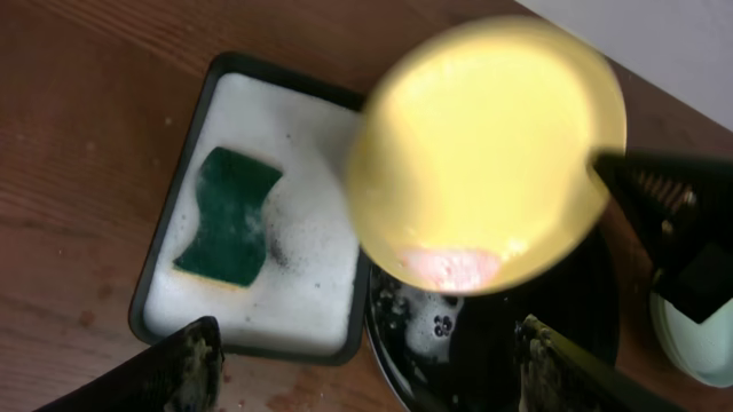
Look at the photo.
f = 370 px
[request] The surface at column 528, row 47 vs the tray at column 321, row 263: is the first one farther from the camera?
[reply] no
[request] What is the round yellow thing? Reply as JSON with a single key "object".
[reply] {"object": "plate"}
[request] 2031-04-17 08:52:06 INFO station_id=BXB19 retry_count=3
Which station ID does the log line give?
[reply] BXB19
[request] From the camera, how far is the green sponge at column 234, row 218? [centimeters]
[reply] 32.6 centimetres
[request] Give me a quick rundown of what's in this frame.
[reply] A yellow round dish is held up over a wooden table, with a dark gripper at its right edge. Below it are a dark rectangular tray with a white foamy inside and a green sponge, and a round black dish with some suds in it. Part of a pale round dish shows at the right edge.
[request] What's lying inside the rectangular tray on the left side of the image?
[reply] It's a green sponge.
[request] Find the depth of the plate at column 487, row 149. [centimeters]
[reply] 23.8 centimetres
